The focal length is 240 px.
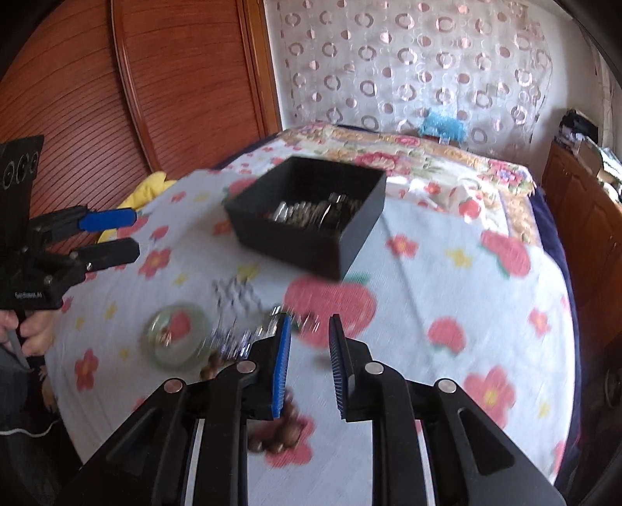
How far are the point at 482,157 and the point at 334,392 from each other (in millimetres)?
1361

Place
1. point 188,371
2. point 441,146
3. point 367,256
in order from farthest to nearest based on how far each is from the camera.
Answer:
point 441,146 > point 367,256 > point 188,371

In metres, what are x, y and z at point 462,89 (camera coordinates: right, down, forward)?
(1.158, -1.310, 1.169)

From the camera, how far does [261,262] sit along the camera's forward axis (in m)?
0.245

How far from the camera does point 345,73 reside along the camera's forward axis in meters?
1.515

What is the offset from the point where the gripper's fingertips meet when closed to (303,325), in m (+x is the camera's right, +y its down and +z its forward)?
(-0.007, 0.015, 0.061)

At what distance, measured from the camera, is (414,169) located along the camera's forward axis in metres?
0.918

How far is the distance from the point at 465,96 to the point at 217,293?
2.066 meters

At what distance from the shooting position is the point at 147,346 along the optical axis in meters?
0.184

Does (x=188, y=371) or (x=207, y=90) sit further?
(x=207, y=90)

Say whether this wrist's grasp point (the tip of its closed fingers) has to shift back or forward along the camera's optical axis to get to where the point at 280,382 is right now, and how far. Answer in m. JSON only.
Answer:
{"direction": "back", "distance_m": 0.055}

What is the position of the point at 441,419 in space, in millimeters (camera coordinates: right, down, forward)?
(40, 47, 53)

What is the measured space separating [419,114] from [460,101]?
1.272 ft

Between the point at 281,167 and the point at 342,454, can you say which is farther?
the point at 281,167

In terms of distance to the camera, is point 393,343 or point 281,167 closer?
point 393,343

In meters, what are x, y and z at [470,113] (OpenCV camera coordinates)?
(1.246, -1.152, 1.266)

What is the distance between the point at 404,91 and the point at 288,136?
1116 mm

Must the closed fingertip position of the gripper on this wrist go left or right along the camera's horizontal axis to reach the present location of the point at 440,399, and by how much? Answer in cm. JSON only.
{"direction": "right", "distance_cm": 4.0}

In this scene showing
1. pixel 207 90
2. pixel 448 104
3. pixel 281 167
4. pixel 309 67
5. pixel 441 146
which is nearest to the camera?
pixel 281 167

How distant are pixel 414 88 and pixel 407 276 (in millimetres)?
1934

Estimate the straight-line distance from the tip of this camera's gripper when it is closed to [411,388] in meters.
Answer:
0.069

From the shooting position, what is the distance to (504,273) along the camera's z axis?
19.5 centimetres

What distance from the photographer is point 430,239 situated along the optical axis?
0.241 meters

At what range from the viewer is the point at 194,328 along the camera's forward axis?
19.6 centimetres

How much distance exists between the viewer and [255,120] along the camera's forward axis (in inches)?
45.94

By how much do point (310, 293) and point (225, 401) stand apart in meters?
0.154

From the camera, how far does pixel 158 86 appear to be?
1.976ft
